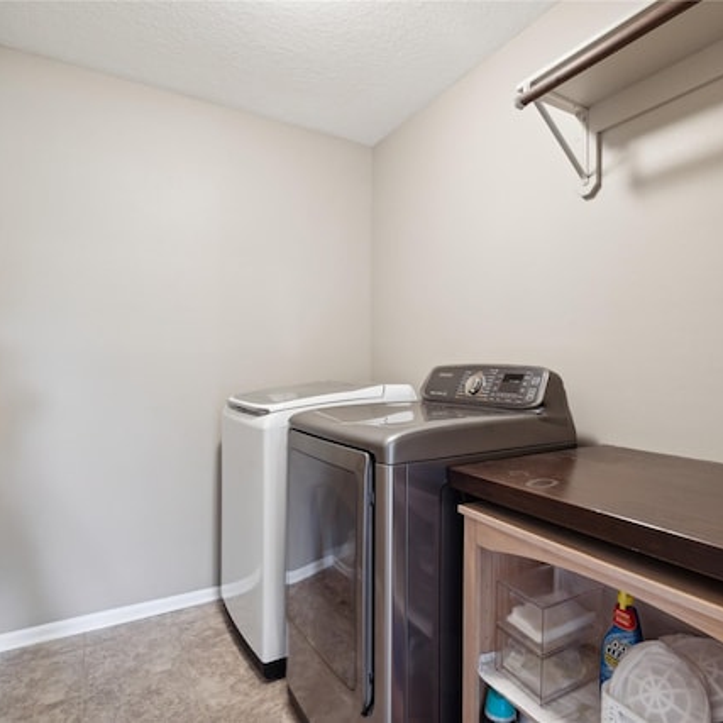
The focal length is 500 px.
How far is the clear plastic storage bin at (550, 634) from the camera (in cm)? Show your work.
Endpoints: (546, 565), (546, 704)
Real size ≈ 32.1 cm
Apparent size = 704 - 565 = 139 px
Depth = focal length * real size / apparent size = 500 * 32.1 / 139 = 115.5 cm
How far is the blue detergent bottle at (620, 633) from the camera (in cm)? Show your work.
Endpoints: (630, 594), (600, 686)
Real size ≈ 20.9 cm
Apparent size = sqrt((630 - 600)^2 + (686 - 594)^2) = 97 px
Depth = focal length * real size / apparent size = 500 * 20.9 / 97 = 107.7 cm
